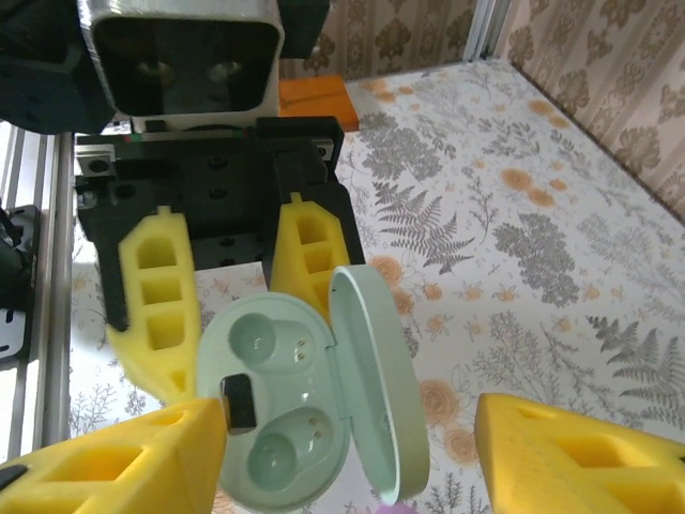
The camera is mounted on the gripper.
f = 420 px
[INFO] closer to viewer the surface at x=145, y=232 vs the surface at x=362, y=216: The surface at x=145, y=232
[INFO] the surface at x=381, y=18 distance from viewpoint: 69.6 centimetres
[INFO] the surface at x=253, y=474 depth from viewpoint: 10.8 centimetres
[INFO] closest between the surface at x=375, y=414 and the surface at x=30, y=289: The surface at x=375, y=414
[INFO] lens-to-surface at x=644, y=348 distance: 41.6 centimetres
